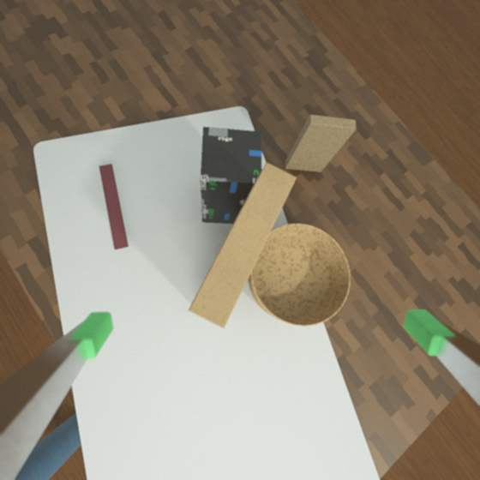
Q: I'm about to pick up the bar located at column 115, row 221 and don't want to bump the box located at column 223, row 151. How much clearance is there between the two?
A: 3.9 inches
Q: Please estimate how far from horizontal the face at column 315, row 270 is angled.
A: 0°
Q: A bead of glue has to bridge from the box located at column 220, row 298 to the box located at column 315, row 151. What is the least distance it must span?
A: 4.7 inches
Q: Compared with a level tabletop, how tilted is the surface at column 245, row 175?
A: 0°
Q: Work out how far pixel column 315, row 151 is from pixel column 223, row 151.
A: 6.2 inches
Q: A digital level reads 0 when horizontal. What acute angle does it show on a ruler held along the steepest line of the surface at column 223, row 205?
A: 90°
